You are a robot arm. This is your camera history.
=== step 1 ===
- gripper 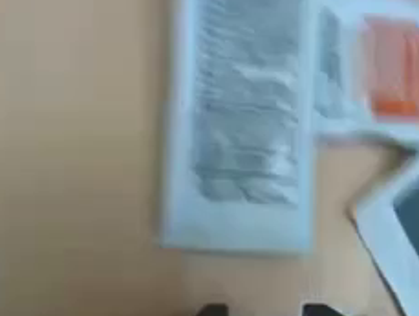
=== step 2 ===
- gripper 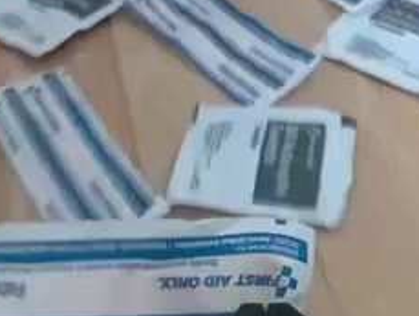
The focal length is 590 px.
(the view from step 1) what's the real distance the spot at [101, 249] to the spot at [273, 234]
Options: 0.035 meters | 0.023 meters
0.035 meters
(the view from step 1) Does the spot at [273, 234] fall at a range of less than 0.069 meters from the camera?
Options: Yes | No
No
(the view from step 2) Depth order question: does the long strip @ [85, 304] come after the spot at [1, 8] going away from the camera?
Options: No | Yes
No
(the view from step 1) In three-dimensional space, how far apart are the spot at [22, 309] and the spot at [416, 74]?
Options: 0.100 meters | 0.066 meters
0.100 meters
